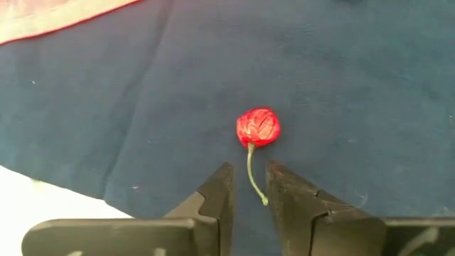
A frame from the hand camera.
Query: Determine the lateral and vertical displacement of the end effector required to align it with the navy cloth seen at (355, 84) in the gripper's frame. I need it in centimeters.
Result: Right 5.8 cm / up 3.5 cm.
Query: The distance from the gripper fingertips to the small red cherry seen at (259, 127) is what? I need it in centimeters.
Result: 2.0 cm.
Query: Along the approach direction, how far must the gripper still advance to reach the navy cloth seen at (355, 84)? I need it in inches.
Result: 1.1 in.
